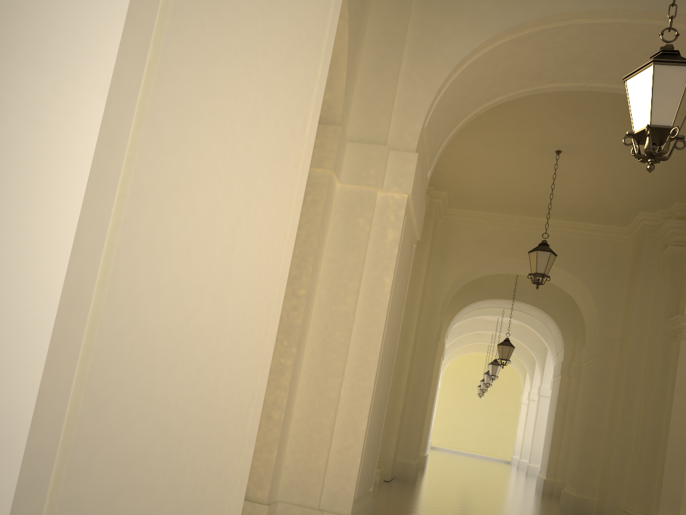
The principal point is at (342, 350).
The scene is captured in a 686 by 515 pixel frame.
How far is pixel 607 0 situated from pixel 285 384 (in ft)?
15.8

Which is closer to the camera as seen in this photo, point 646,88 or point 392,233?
point 646,88

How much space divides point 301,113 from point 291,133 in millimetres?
140

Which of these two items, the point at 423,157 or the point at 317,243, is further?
the point at 423,157

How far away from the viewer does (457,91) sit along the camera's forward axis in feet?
20.8

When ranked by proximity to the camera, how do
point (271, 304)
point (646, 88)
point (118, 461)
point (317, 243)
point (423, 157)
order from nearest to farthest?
1. point (118, 461)
2. point (271, 304)
3. point (646, 88)
4. point (317, 243)
5. point (423, 157)

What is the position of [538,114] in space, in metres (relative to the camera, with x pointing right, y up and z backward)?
(3.15, 3.81, -9.44)

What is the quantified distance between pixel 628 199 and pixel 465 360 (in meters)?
28.6

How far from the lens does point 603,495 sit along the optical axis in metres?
12.4

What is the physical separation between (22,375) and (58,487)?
282 millimetres

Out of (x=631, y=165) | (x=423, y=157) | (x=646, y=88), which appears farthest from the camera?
(x=631, y=165)

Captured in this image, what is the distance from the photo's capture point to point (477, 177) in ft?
40.0

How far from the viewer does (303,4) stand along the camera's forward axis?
228cm

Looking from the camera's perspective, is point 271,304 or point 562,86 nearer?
point 271,304

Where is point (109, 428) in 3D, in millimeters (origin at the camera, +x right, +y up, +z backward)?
(-581, -193, -1461)

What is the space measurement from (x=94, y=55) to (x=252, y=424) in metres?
1.54

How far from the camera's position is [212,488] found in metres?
2.16

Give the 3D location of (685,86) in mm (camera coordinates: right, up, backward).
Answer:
(2183, 1687, -3737)

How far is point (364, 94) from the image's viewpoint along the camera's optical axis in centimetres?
591

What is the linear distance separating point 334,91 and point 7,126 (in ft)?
15.7

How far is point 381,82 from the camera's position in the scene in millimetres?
5888

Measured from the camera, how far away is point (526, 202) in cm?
1303

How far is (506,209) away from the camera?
44.7 ft
